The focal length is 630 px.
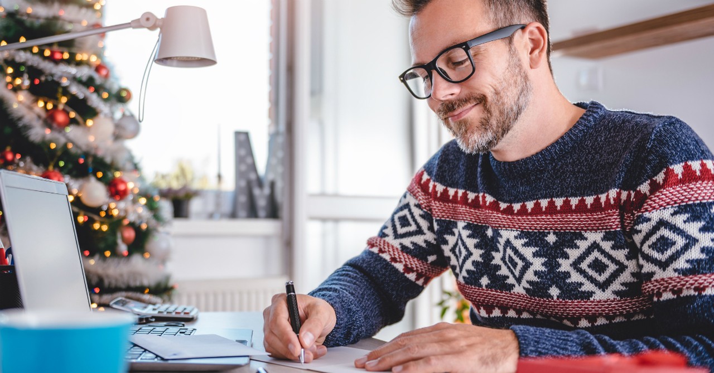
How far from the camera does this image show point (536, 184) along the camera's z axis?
46.2 inches

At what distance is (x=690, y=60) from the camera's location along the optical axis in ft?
7.23

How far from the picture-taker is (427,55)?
4.00ft

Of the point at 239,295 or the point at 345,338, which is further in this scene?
the point at 239,295

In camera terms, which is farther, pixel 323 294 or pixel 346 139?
pixel 346 139

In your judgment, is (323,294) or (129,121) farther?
(129,121)

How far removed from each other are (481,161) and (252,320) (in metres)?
0.57

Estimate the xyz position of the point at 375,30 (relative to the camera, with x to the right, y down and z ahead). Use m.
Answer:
(0.09, -0.78, 3.19)

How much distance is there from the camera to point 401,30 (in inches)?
128

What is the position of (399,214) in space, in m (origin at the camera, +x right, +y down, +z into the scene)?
(0.09, 0.06, 1.41)

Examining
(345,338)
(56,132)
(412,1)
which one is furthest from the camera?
(56,132)

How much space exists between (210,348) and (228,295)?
2.02 m

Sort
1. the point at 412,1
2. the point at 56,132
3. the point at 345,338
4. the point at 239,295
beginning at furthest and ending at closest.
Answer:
the point at 239,295, the point at 56,132, the point at 412,1, the point at 345,338

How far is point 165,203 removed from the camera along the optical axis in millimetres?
2547

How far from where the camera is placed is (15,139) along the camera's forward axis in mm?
1924

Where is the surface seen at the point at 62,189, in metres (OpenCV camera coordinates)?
(-0.45, 0.01, 0.96)

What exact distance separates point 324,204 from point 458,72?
1.88 metres

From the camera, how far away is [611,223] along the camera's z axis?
106 cm

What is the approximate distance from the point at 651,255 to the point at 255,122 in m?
2.39

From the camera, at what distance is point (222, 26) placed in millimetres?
3082

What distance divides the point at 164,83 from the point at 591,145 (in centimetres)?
225

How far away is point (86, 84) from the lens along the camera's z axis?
2.06 metres

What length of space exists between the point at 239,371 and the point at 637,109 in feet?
6.90
